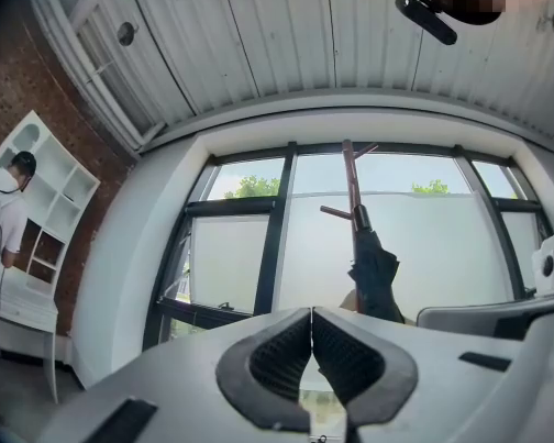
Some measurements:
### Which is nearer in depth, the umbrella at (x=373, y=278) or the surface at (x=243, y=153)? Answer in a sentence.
Between the surface at (x=243, y=153) and the umbrella at (x=373, y=278), the nearer to the camera turns out to be the umbrella at (x=373, y=278).

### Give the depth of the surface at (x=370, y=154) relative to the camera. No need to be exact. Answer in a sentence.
By my estimate, the surface at (x=370, y=154) is 1276 mm from the camera.

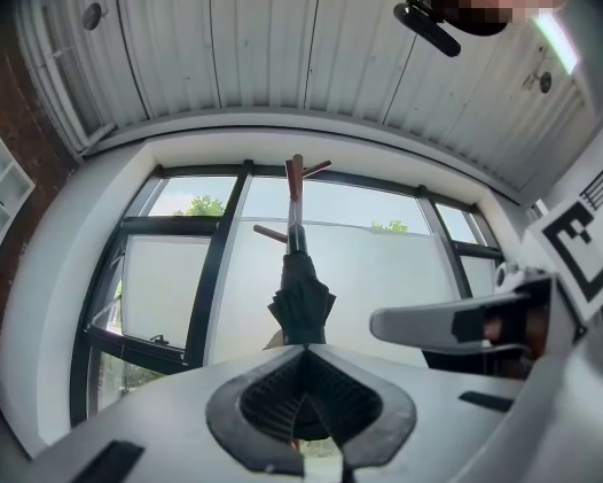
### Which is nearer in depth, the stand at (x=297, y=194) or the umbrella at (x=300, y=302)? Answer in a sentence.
Between the umbrella at (x=300, y=302) and the stand at (x=297, y=194), the nearer to the camera turns out to be the umbrella.

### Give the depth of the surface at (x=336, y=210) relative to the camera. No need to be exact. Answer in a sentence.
By my estimate, the surface at (x=336, y=210) is 1311 mm from the camera.

